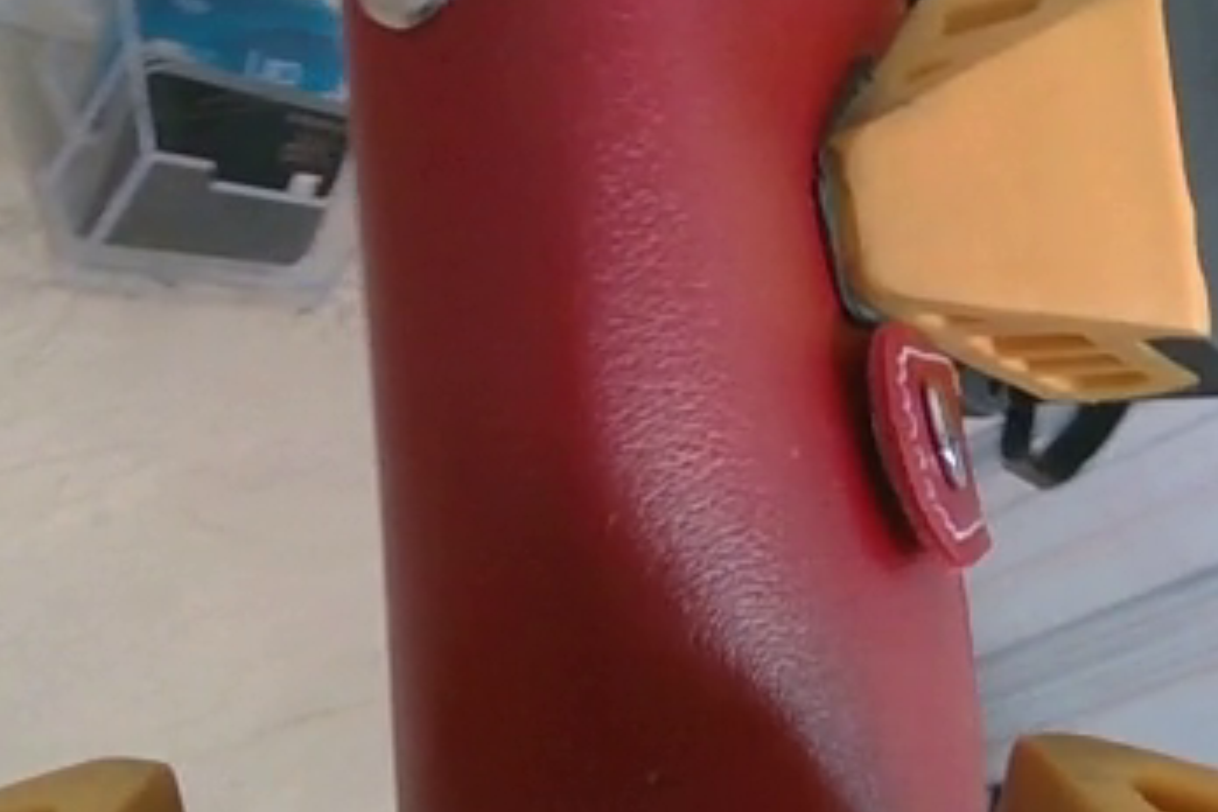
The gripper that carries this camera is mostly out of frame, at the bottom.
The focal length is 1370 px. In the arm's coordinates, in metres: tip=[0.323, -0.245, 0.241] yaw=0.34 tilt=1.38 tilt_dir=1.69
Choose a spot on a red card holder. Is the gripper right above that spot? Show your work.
Red card holder: pixel (694, 771)
Spot straight below the gripper: (578, 803)
Offset right in the image ~ 0.004 m
Offset up in the image ~ 0.002 m
Image right, in the arm's axes = (cos(yaw), sin(yaw)) = (cos(0.34), sin(0.34)) = (0.943, 0.333)
Image up, in the arm's axes = (-sin(yaw), cos(yaw)) = (-0.333, 0.943)
Move = offset right * image right + offset up * image up = 0.004 * (0.943, 0.333) + 0.002 * (-0.333, 0.943) = (0.003, 0.003) m
Goal = tip + move = (0.323, -0.245) + (0.003, 0.003) = (0.326, -0.242) m
Length of the move = sqrt(0.003**2 + 0.003**2) = 0.004 m
Lined up (within 0.02 m)? 0.004 < 0.02, so yes
